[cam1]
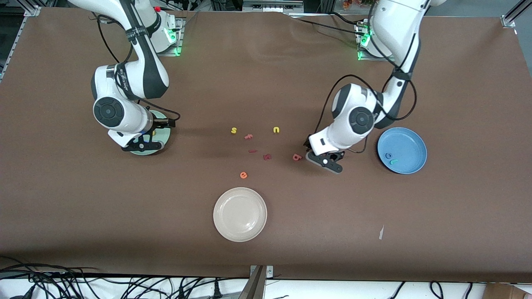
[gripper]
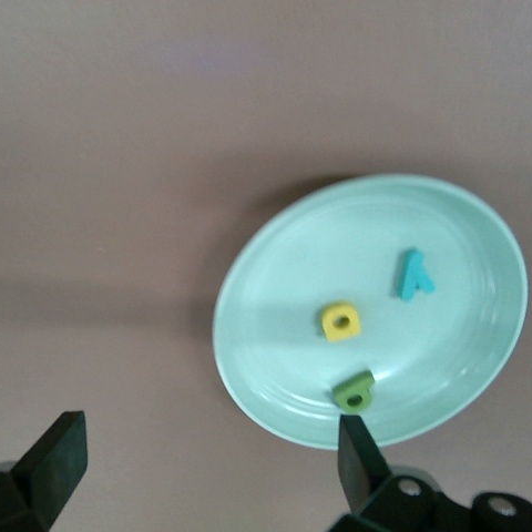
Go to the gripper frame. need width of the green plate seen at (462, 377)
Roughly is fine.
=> 196 millimetres
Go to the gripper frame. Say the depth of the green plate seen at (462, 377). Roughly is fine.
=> 301 millimetres
